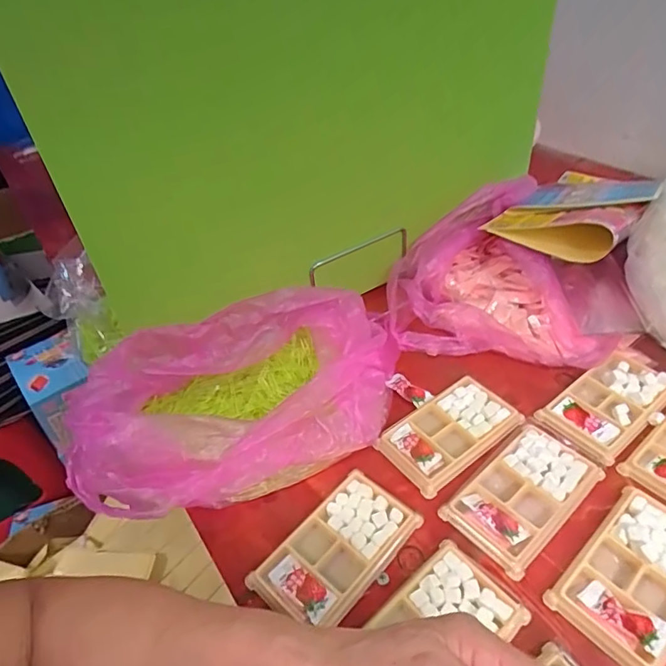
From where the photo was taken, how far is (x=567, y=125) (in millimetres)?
895

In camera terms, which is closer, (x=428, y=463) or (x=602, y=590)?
(x=602, y=590)

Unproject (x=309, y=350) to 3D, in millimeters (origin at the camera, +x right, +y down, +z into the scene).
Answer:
(-28, 21, 583)

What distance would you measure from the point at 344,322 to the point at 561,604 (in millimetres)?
332

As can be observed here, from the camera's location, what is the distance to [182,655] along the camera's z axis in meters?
0.267

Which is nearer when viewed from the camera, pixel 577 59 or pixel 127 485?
pixel 127 485

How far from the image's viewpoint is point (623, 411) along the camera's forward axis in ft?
1.644

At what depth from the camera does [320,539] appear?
430mm

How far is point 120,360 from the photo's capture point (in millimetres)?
496

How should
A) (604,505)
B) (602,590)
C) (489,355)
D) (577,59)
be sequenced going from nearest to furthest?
(602,590), (604,505), (489,355), (577,59)

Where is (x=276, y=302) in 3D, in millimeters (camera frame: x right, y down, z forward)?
(-65, -35, 572)

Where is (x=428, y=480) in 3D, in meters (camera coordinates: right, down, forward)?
(0.088, 0.136, 0.460)

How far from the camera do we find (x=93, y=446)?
18.27 inches

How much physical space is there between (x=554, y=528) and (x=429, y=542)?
0.106 m

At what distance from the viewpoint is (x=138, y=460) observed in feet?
1.486

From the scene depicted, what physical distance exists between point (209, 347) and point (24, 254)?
0.949 metres

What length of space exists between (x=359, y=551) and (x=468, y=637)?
184mm

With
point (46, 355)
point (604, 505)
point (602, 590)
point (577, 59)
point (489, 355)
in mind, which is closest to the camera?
point (602, 590)

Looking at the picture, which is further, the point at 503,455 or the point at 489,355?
the point at 489,355

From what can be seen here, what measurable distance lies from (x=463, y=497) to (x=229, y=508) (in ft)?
0.706

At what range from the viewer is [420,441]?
48.6 centimetres

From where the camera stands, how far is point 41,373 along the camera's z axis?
2.860 ft
